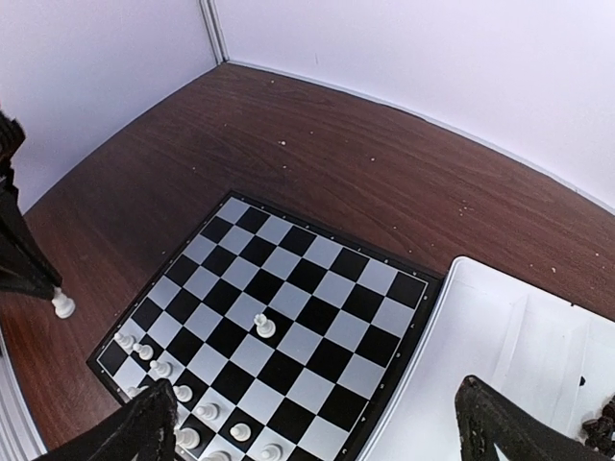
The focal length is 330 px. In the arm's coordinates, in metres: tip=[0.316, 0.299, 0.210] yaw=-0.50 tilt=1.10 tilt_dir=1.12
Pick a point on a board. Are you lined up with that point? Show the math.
Board: at (310, 388)
Going straight down, the gripper lands at: (339, 432)
Gap right in the image ≈ -0.023 m
Gap up in the image ≈ 0.040 m
Image right, in the arm's axes = (cos(yaw), sin(yaw)) = (cos(-0.50), sin(-0.50)) = (0.878, -0.479)
Image up, in the arm's axes = (-sin(yaw), cos(yaw)) = (0.479, 0.878)
Move = gap right * image right + gap up * image up = -0.023 * (0.878, -0.479) + 0.040 * (0.479, 0.878) = (-0.001, 0.046) m
Goal = tip + move = (0.316, 0.299) + (-0.001, 0.046) = (0.315, 0.345) m
Length of the move = sqrt((-0.001)^2 + 0.046^2) = 0.046 m
Lined up (within 0.02 m)? 0.046 >= 0.02, so no
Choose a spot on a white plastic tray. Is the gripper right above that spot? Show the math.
White plastic tray: at (496, 328)
Going straight down, the gripper lands at: (339, 432)
Gap right in the image ≈ 0.162 m
Gap up in the image ≈ 0.082 m
Image right, in the arm's axes = (cos(yaw), sin(yaw)) = (cos(-0.50), sin(-0.50)) = (0.878, -0.479)
Image up, in the arm's axes = (-sin(yaw), cos(yaw)) = (0.479, 0.878)
Move = gap right * image right + gap up * image up = 0.162 * (0.878, -0.479) + 0.082 * (0.479, 0.878) = (0.182, -0.006) m
Goal = tip + move = (0.316, 0.299) + (0.182, -0.006) = (0.498, 0.293) m
Length of the move = sqrt(0.182^2 + (-0.006)^2) = 0.182 m
Lined up (within 0.02 m)? 0.182 >= 0.02, so no
